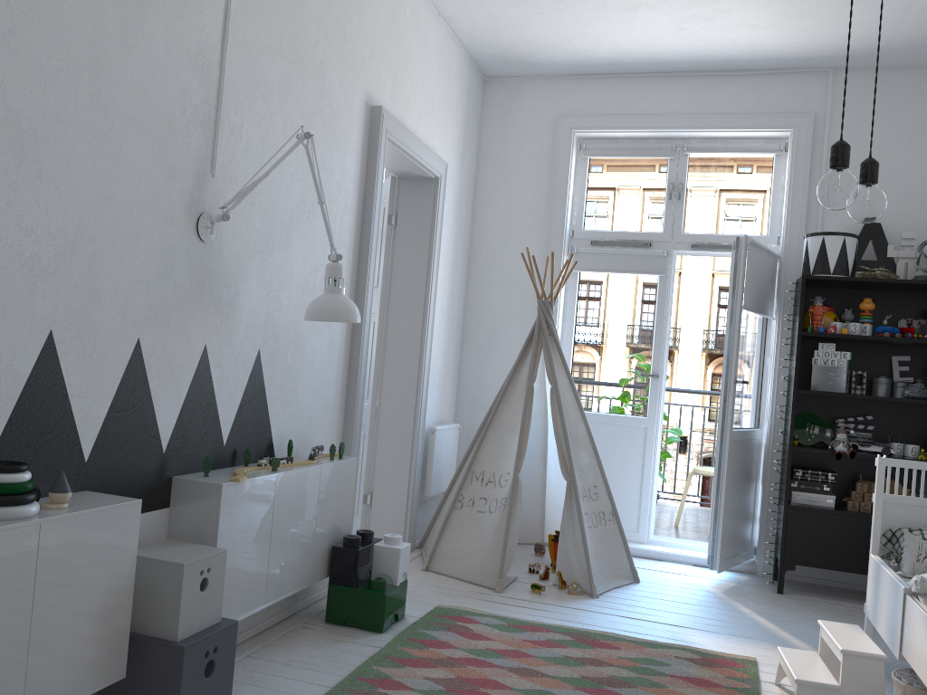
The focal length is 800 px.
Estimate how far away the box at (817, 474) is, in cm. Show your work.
Endpoints: (792, 473), (836, 477)
Physical span ≈ 24.1 cm
Span in the image = √((836 − 792)² + (477 − 473)²) = 44 px
Depth = focal length × physical span / span in the image = 800 × 24.1 / 44 = 438.2 cm
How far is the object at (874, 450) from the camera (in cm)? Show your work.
Endpoints: (852, 444), (892, 451)
Physical span ≈ 21.3 cm
Span in the image = √((892 − 852)² + (451 − 444)²) = 41 px
Depth = focal length × physical span / span in the image = 800 × 21.3 / 41 = 415.6 cm
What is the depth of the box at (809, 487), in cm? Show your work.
Endpoints: (790, 483), (834, 487)
Physical span ≈ 24.2 cm
Span in the image = √((834 − 790)² + (487 − 483)²) = 44 px
Depth = focal length × physical span / span in the image = 800 × 24.2 / 44 = 440.0 cm
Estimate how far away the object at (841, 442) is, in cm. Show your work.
Endpoints: (838, 424), (852, 458)
Physical span ≈ 18.9 cm
Span in the image = √((852 − 838)² + (458 − 424)²) = 37 px
Depth = focal length × physical span / span in the image = 800 × 18.9 / 37 = 408.6 cm
